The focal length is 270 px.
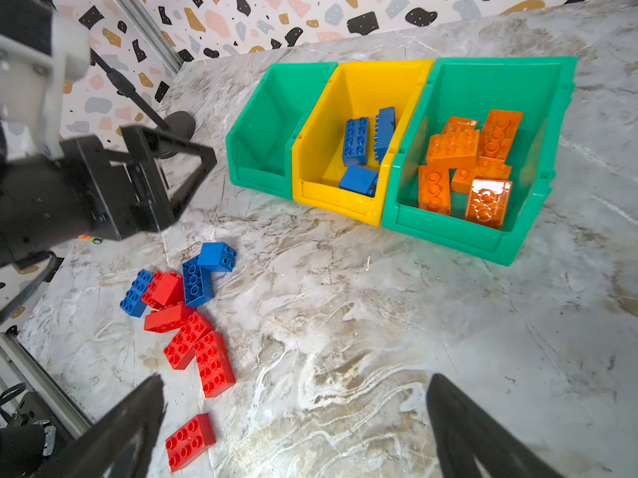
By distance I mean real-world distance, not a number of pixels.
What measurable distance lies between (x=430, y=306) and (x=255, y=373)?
20.9 cm

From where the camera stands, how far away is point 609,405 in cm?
22.6

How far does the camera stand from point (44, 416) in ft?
1.209

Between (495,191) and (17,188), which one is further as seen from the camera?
(495,191)

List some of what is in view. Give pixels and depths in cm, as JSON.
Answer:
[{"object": "squarish blue brick", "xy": [358, 179], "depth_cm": 33.0}, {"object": "loose blue legos", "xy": [196, 281], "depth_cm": 37.8}, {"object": "orange legos", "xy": [457, 152], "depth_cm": 29.9}, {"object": "long blue brick", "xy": [355, 140], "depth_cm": 37.4}, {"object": "red legos", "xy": [189, 341], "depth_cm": 33.2}]

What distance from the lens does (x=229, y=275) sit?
1.248 ft

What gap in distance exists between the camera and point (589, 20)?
0.365 meters

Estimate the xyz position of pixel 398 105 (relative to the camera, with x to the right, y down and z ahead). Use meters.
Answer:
(0.103, -0.166, 0.366)

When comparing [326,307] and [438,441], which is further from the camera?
[326,307]

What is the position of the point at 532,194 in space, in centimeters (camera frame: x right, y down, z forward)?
(16.7, -3.3, 22.7)

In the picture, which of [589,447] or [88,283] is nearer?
[589,447]

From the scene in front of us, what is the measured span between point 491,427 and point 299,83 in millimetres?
439

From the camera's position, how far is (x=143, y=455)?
0.078 metres

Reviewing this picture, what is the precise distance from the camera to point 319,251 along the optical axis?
35.0 cm

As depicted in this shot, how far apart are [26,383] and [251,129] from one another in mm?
559

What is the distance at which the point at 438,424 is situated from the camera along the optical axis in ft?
0.303

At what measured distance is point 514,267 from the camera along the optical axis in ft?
0.920

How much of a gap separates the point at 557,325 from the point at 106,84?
2.927ft
